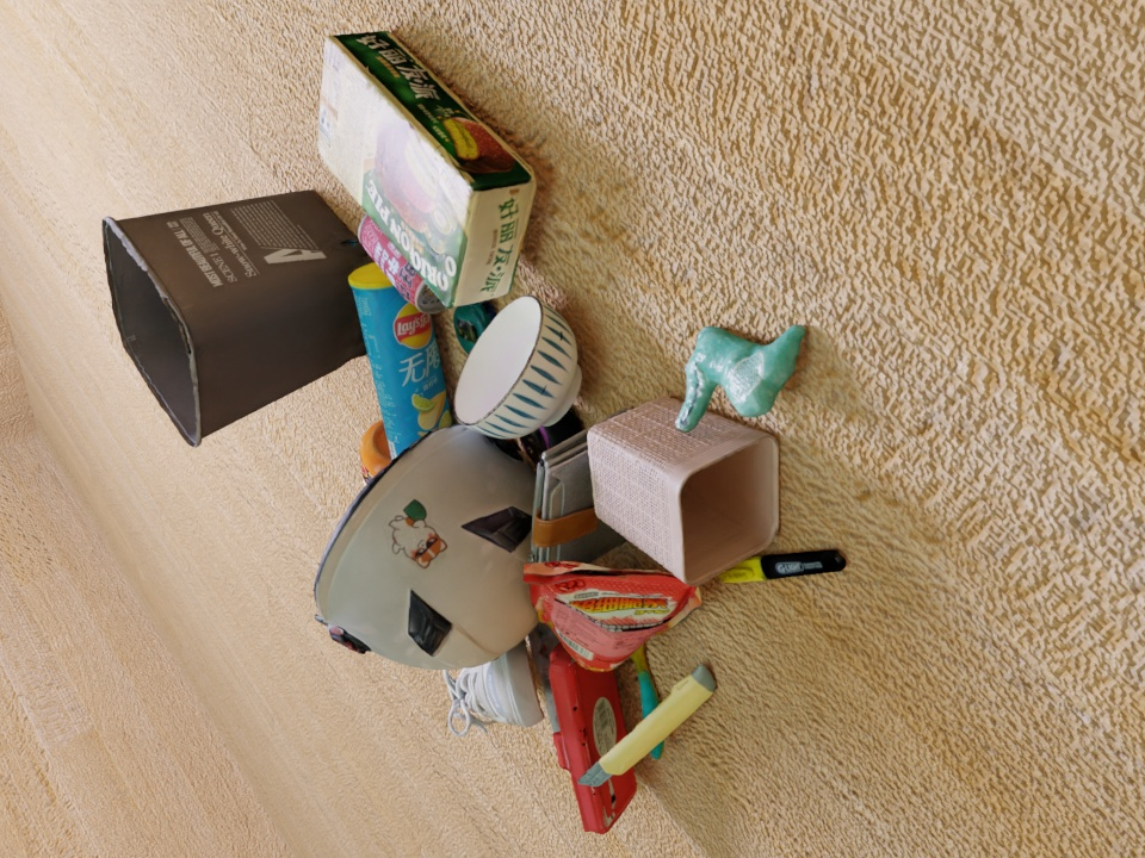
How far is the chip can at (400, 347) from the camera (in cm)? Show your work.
Opposite edges: (371, 261), (415, 442)
Actual span across the line of sight: about 18.1 cm
Apparent span = sqrt((415 - 371)^2 + (442 - 261)^2) = 186 px
Focal length: about 1090 px
Depth = focal length * actual span / apparent span = 1090 * 18.1 / 186 = 106.1 cm
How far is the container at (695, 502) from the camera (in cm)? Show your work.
Opposite edges: (592, 490), (779, 490)
Actual span across the line of sight: about 13.2 cm
Apparent span = 779 - 592 = 187 px
Depth = focal length * actual span / apparent span = 1090 * 13.2 / 187 = 76.9 cm
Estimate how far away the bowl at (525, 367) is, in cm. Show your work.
Opposite edges: (518, 297), (517, 439)
Actual span across the line of sight: about 11.3 cm
Apparent span = sqrt((518 - 517)^2 + (439 - 297)^2) = 142 px
Depth = focal length * actual span / apparent span = 1090 * 11.3 / 142 = 86.7 cm
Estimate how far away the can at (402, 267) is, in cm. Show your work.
Opposite edges: (360, 221), (436, 313)
Actual span across the line of sight: about 10.5 cm
Apparent span = sqrt((436 - 360)^2 + (313 - 221)^2) = 119 px
Depth = focal length * actual span / apparent span = 1090 * 10.5 / 119 = 96.2 cm
